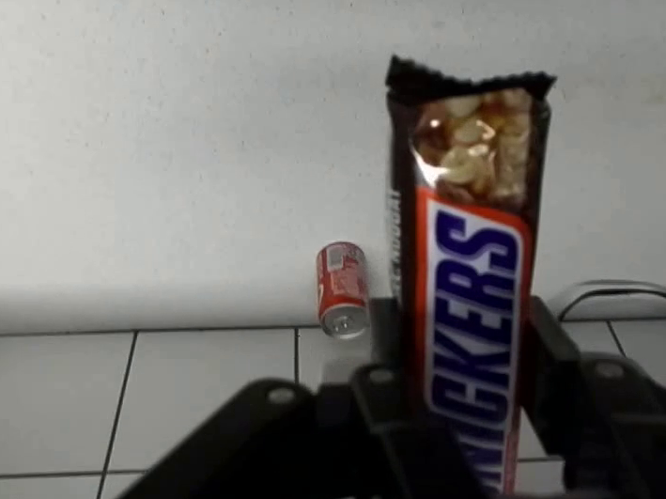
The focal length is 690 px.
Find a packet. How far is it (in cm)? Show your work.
Location: (469, 124)
Opposite edges: (390, 270), (531, 280)
Span in pixels = sqrt((531 - 390)^2 + (280 - 270)^2) = 141 px
Physical span ≈ 2.9 cm
Distance = focal length * physical span / span in pixels = 690 * 2.9 / 141 = 14.2 cm
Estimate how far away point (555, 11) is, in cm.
61.4
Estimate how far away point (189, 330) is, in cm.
86.9
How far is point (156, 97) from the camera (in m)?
0.652
